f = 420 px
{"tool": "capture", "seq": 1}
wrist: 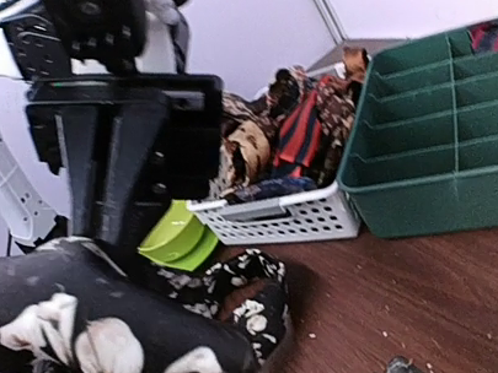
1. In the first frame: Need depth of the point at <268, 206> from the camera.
438 mm.
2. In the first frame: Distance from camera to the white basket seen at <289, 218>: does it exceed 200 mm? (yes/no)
Yes.
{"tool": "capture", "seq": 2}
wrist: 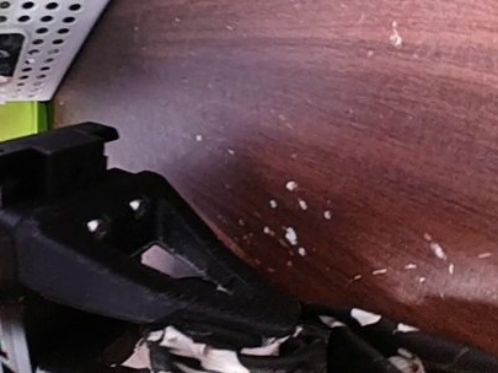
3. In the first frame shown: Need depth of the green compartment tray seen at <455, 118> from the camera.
400 mm.
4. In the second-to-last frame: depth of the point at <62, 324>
77 mm.
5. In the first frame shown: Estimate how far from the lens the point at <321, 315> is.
399 mm.
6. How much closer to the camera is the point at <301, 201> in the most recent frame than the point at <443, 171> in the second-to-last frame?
262 mm.
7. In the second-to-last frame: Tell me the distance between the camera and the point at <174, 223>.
569 mm.
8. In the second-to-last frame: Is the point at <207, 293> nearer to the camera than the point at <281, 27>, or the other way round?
The point at <207, 293>.
